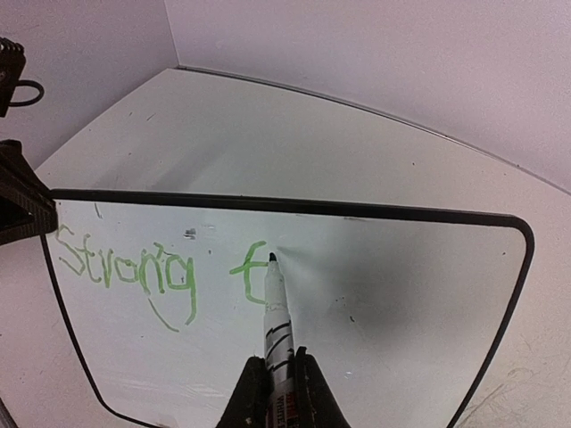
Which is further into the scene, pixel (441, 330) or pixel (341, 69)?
Pixel (341, 69), it's more distant.

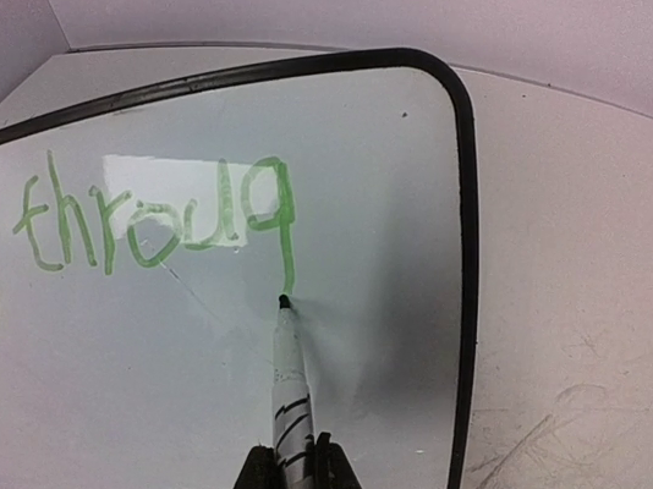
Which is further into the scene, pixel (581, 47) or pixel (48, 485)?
Pixel (581, 47), it's more distant.

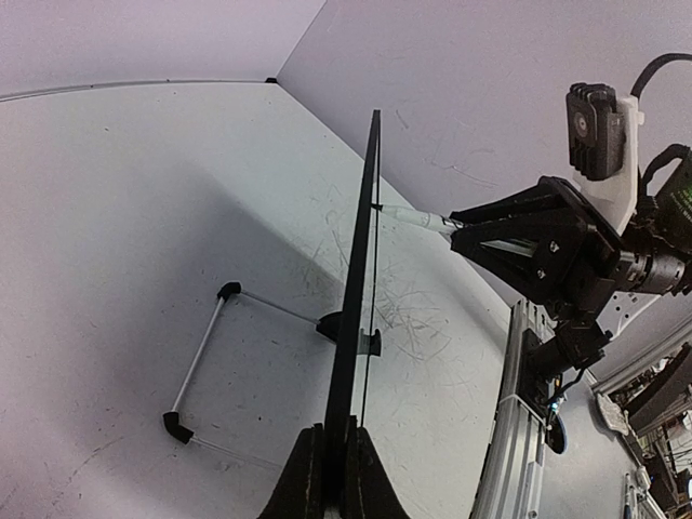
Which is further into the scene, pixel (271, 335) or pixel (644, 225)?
Pixel (271, 335), it's more distant.

